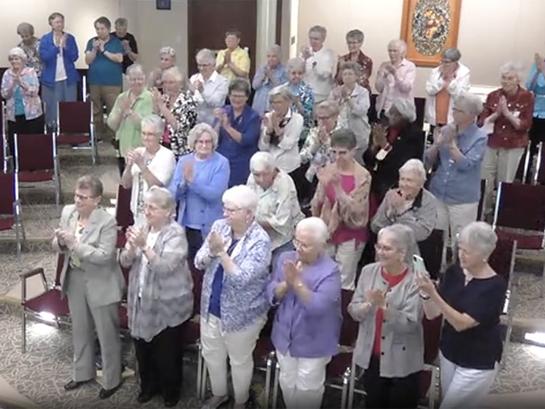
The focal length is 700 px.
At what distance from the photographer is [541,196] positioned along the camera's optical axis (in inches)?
217

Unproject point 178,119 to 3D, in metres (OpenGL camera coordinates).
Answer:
(-0.76, 0.69, -5.68)

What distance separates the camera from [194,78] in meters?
6.21

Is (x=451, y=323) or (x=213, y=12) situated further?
(x=213, y=12)

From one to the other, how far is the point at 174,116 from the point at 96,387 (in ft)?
7.29

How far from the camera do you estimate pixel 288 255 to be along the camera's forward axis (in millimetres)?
3796

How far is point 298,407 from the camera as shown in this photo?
3942mm

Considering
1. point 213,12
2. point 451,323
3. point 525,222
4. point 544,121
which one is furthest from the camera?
point 213,12

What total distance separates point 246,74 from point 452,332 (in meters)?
4.48

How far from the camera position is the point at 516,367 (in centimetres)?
475

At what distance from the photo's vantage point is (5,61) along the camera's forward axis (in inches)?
381

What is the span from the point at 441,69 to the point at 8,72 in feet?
14.6

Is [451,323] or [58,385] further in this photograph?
[58,385]

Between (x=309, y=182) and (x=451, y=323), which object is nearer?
(x=451, y=323)

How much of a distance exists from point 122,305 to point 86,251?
840 millimetres

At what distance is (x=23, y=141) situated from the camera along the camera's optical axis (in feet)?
22.5

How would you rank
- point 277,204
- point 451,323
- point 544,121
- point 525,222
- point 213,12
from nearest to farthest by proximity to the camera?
point 451,323
point 277,204
point 525,222
point 544,121
point 213,12

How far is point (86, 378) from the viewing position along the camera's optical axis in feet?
15.2

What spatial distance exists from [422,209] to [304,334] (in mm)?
1127

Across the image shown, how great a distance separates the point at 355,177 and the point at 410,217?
0.46 m

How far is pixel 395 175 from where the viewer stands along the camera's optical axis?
5.15 m

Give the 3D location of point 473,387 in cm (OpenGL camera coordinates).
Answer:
(100, -90, -344)

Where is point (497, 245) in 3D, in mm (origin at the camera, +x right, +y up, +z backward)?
(1516, -278, -4704)
